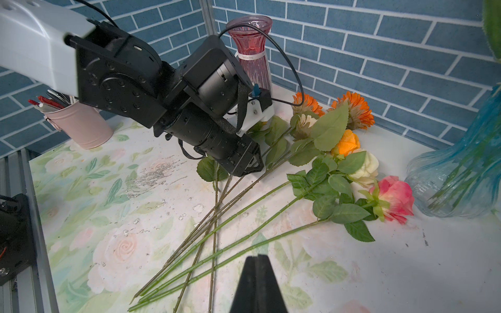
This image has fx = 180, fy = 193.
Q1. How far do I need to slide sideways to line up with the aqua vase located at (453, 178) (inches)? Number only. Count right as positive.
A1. 11.8

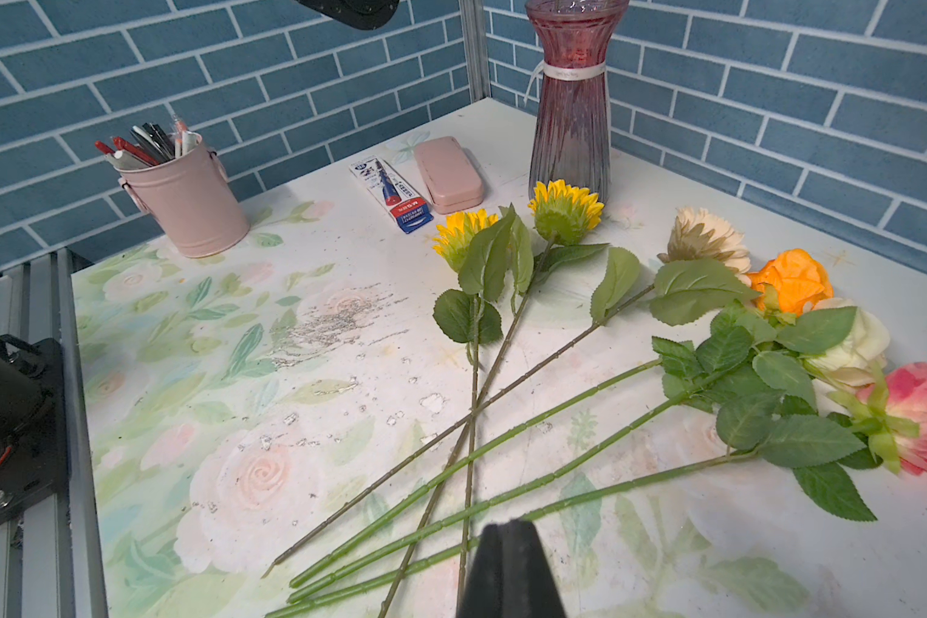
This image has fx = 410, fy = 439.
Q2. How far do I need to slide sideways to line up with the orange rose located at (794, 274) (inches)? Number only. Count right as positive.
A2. 10.2

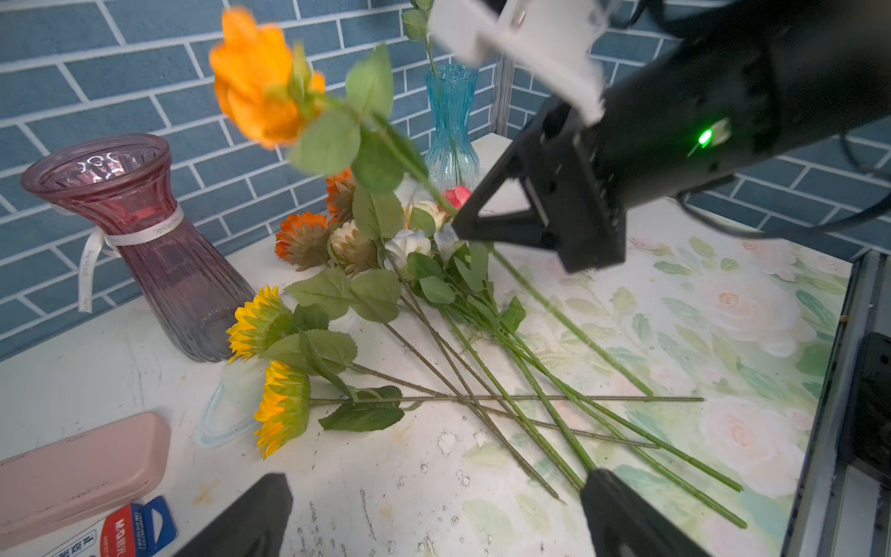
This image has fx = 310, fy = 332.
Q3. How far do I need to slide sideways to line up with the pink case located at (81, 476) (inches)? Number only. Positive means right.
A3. -12.2

